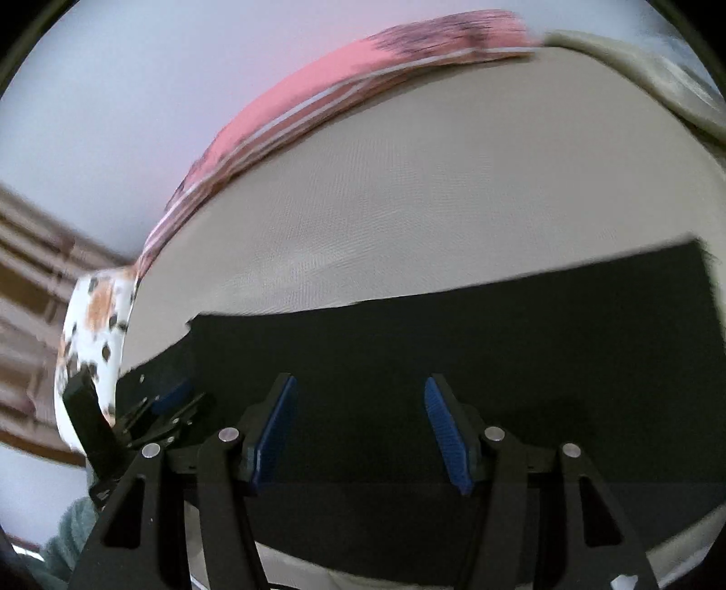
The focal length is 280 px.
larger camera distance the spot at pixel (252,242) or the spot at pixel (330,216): spot at pixel (252,242)
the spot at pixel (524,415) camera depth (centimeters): 13.3
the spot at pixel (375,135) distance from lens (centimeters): 29.6
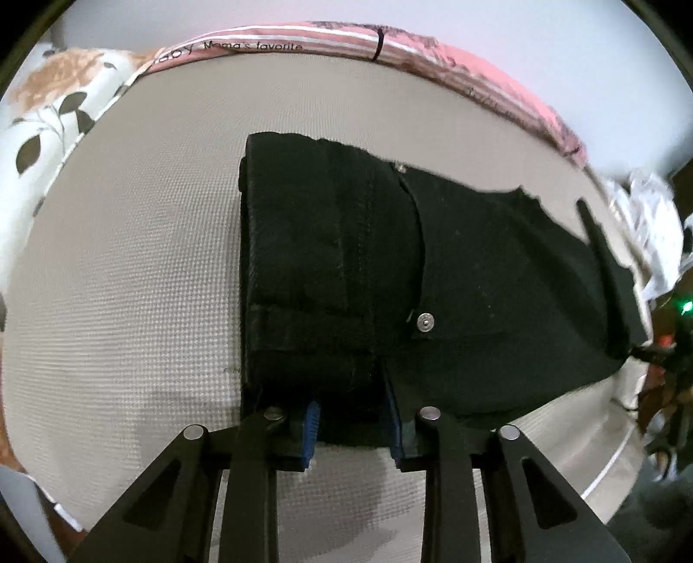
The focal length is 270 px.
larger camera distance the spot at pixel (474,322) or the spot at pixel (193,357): spot at pixel (474,322)
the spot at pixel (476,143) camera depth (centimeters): 30.5
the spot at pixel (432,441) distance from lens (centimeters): 6.5
